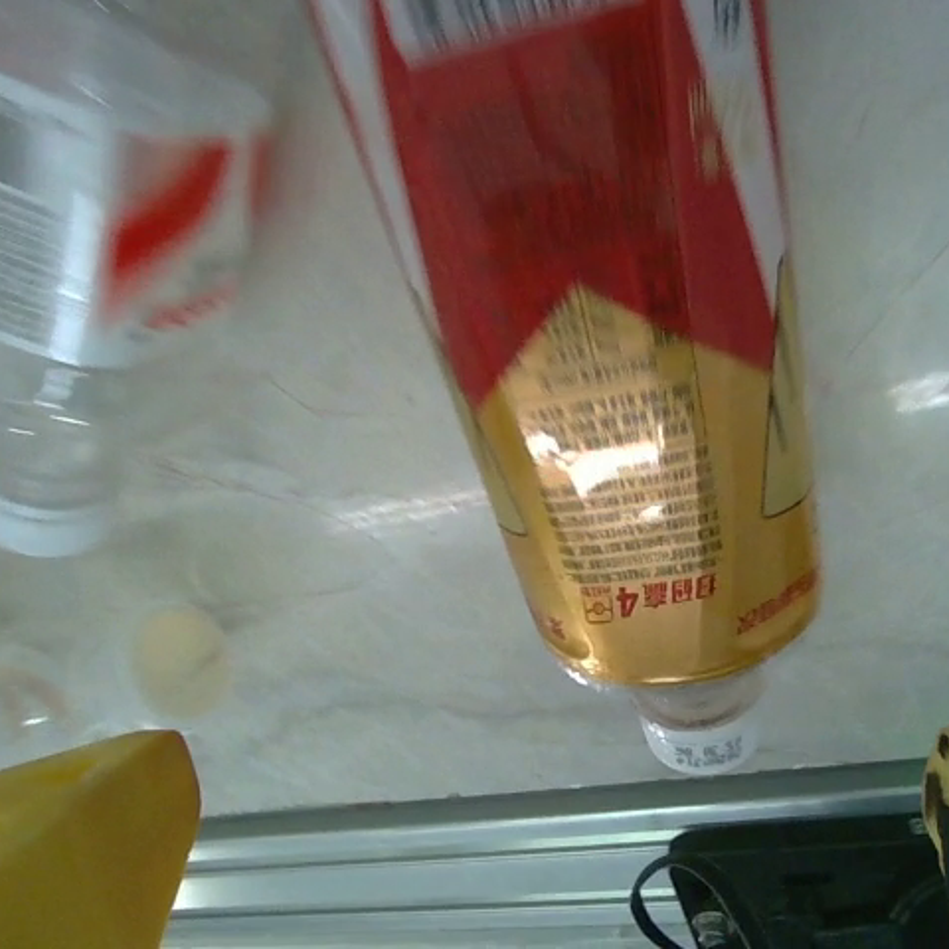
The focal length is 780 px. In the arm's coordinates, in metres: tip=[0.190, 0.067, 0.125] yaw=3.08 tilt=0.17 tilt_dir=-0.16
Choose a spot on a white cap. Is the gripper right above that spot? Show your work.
White cap: at (698, 742)
Spot straight below the gripper: (603, 559)
Gap right in the picture: about 0.021 m
Gap up in the picture: about -0.060 m
Picture right, in the arm's axes = (cos(yaw), sin(yaw)) = (cos(3.08), sin(3.08)) = (-0.998, 0.062)
Picture up, in the arm's axes = (-sin(yaw), cos(yaw)) = (-0.062, -0.998)
Move = gap right * picture right + gap up * picture up = 0.021 * (-0.998, 0.062) + (-0.060) * (-0.062, -0.998) = (-0.017, 0.061) m
Target = tip + move = (0.190, 0.067) + (-0.017, 0.061) = (0.173, 0.128) m
Length of the move = sqrt((-0.017)^2 + 0.061^2) = 0.063 m
Lined up (within 0.02 m)? 0.063 >= 0.02, so no
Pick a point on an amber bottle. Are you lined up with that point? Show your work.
Amber bottle: at (615, 337)
Spot straight below the gripper: (603, 559)
Gap right in the picture: about 0.002 m
Gap up in the picture: about 0.040 m
Picture right, in the arm's axes = (cos(yaw), sin(yaw)) = (cos(3.08), sin(3.08)) = (-0.998, 0.062)
Picture up, in the arm's axes = (-sin(yaw), cos(yaw)) = (-0.062, -0.998)
Move = gap right * picture right + gap up * picture up = 0.002 * (-0.998, 0.062) + 0.040 * (-0.062, -0.998) = (-0.004, -0.040) m
Target = tip + move = (0.190, 0.067) + (-0.004, -0.040) = (0.186, 0.027) m
Length of the move = sqrt((-0.004)^2 + (-0.040)^2) = 0.040 m
Lined up (within 0.02 m)? 0.040 >= 0.02, so no
